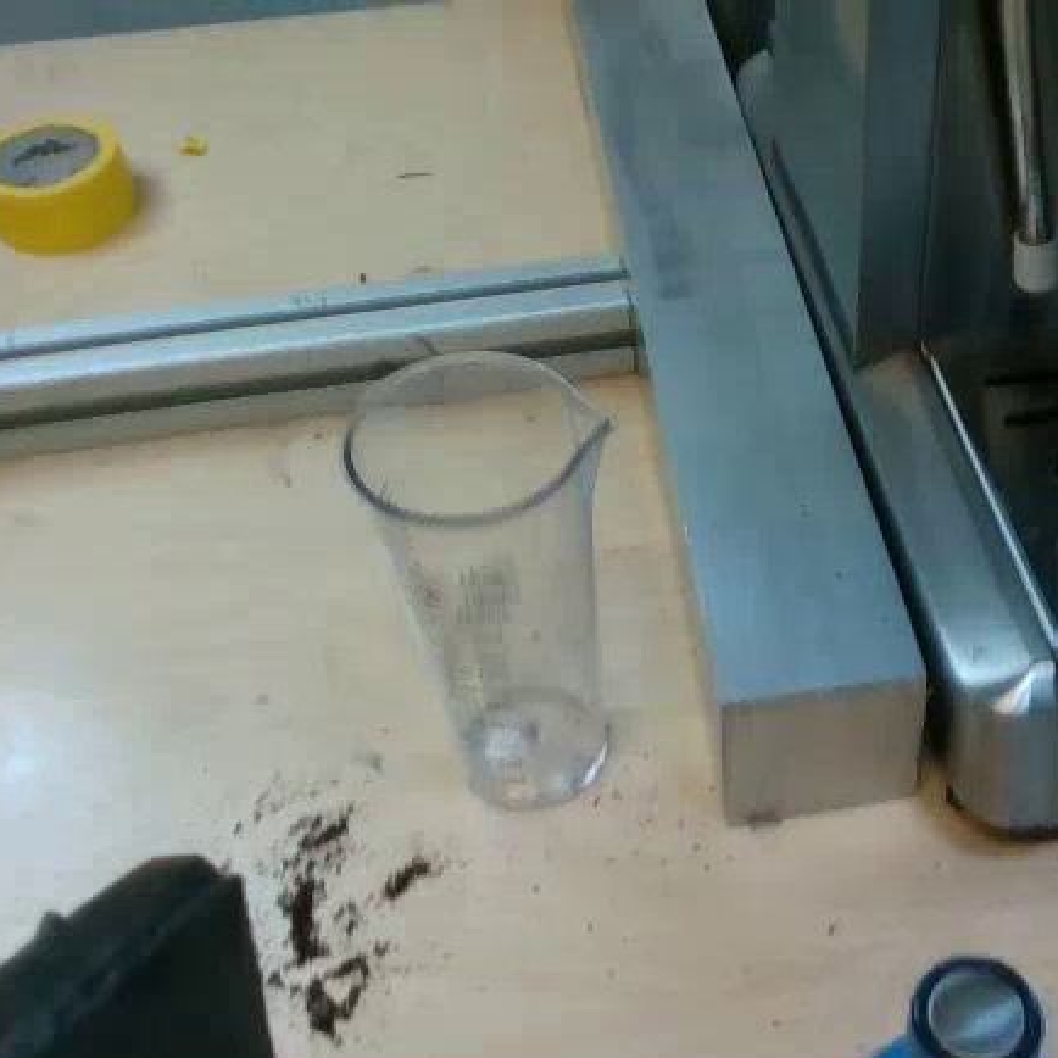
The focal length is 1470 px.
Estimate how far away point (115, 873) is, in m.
0.379
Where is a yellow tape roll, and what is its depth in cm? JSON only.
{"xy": [52, 184], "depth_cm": 54.1}
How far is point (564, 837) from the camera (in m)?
0.383
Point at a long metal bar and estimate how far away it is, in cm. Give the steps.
Pixel: (754, 464)
Edges: (656, 415), (830, 381)
Size in pixels = √((830 − 656)² + (415 − 381)²) = 177 px
Real size ≈ 5.1 cm
Depth = focal length × real size / size in pixels = 1470 × 5.1 / 177 = 42.4 cm
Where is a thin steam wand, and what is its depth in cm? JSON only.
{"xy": [1027, 147], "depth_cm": 37.6}
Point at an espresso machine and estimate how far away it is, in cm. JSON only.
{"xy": [1010, 683], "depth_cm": 34.7}
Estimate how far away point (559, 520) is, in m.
0.316
